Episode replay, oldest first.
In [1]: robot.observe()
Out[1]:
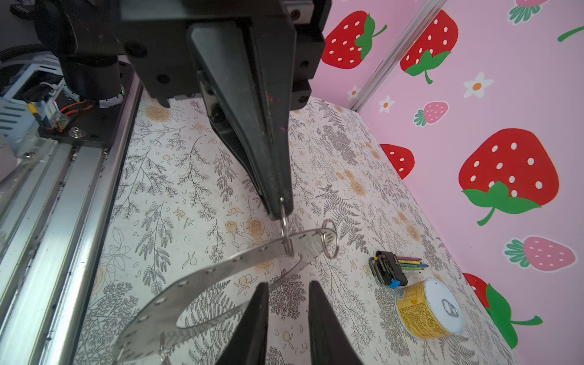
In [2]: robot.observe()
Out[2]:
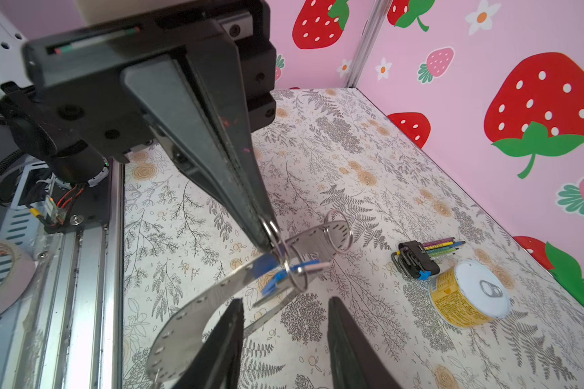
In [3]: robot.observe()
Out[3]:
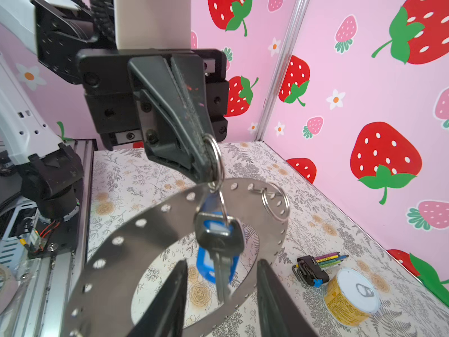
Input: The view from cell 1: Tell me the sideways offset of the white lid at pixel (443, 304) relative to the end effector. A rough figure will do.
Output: right: 25 cm
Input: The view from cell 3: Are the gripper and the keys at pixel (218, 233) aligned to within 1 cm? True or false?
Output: false
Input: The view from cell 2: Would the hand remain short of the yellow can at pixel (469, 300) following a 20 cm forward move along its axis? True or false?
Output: false
